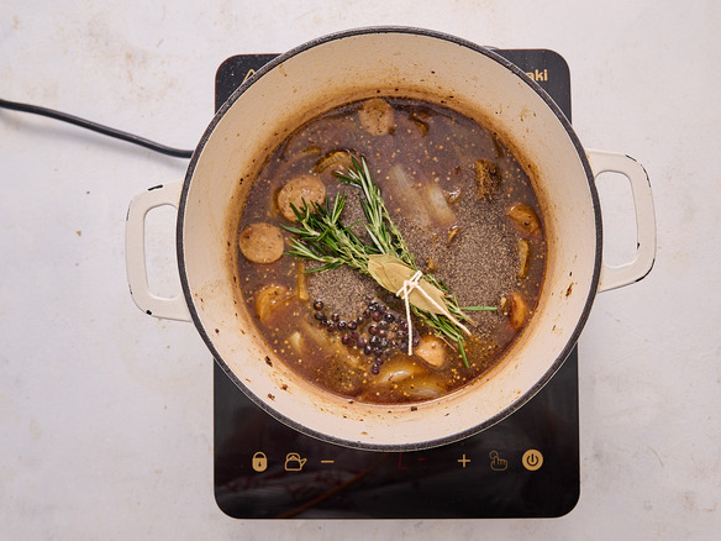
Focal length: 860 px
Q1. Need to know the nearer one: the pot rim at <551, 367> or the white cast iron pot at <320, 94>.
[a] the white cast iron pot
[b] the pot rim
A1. b

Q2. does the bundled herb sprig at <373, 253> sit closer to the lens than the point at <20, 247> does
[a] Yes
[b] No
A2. a

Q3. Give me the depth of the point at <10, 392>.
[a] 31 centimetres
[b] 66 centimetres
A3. b

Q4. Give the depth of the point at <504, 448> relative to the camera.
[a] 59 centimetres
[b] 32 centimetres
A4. a

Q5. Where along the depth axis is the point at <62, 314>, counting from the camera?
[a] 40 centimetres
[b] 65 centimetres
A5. b

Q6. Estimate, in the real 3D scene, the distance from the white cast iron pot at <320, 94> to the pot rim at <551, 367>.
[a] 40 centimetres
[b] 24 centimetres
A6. b

